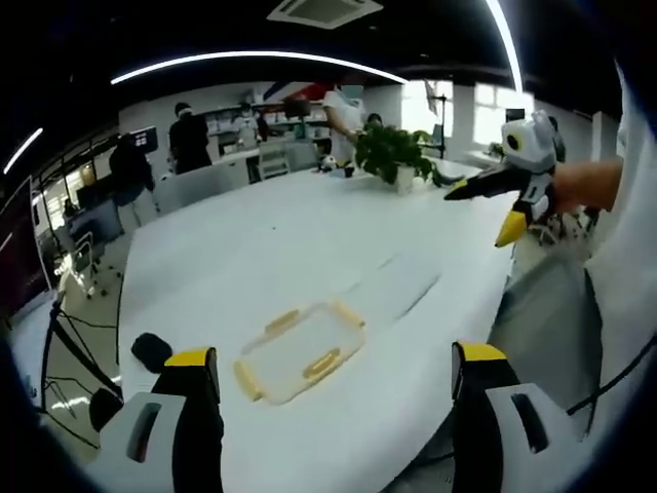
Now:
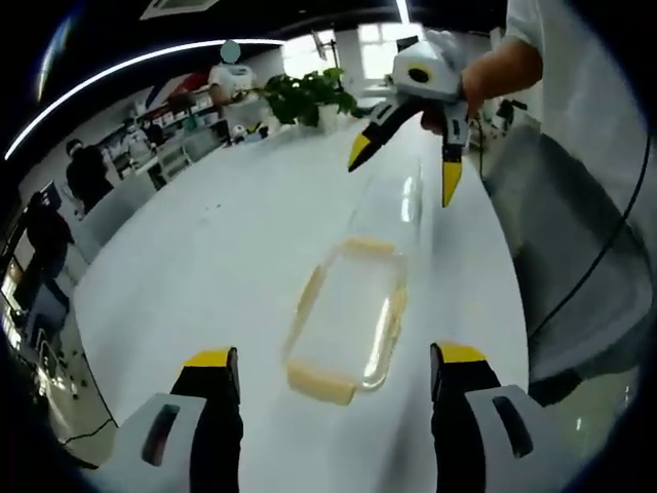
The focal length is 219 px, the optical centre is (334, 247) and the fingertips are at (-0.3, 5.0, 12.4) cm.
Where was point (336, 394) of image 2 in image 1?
[250, 392]
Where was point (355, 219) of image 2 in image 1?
[355, 289]
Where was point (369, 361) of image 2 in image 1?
[284, 385]
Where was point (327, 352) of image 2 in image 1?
[266, 366]
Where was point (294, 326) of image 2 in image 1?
[257, 340]
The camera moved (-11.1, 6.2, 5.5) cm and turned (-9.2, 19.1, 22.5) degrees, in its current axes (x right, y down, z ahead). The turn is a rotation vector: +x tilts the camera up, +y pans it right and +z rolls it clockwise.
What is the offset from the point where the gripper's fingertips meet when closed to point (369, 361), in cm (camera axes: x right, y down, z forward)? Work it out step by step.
Match in image 1: (284, 385)
Lens distortion: large, but it has little effect on this depth
With the camera's turn undone = (284, 385) rotated by (9.2, -19.1, -22.5) degrees = (263, 373)
Disparity in x = 263 - 369 = -106 px
Pixels from centre = 263 - 334 = -71 px
Depth = (focal length * move right - pixels from centre * move ahead) / disparity = (219 * (-11.1) - (-71) * 5.5) / (-106) = (-2430.9 - (-390.5)) / (-106) = -2040.4 / (-106) = 19.2 cm
Right of the camera: about 3.4 cm
Down from the camera: about 11.2 cm
Offset = (right, down, depth) - fingertips = (3.4, 11.2, 19.2) - (-0.3, 5.0, 12.4) = (3.7, 6.2, 6.8) cm
Between the fingers? no
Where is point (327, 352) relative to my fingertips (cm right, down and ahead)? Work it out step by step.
Match in image 1: (266, 366)
Lens distortion: large, but it has little effect on this depth
With the camera's turn undone = (266, 366) rotated by (9.2, -19.1, -22.5) degrees = (236, 368)
Disparity in x = 236 - 327 = -91 px
Pixels from centre = 236 - 334 = -98 px
Depth = (focal length * move right - pixels from centre * move ahead) / disparity = (219 * (-11.1) - (-98) * 5.5) / (-91) = (-2430.9 - (-539)) / (-91) = -1891.9 / (-91) = 20.8 cm
Right of the camera: about -0.6 cm
Down from the camera: about 10.9 cm
Offset = (right, down, depth) - fingertips = (-0.6, 10.9, 20.8) - (-0.3, 5.0, 12.4) = (-0.3, 5.9, 8.4) cm
Between the fingers? no
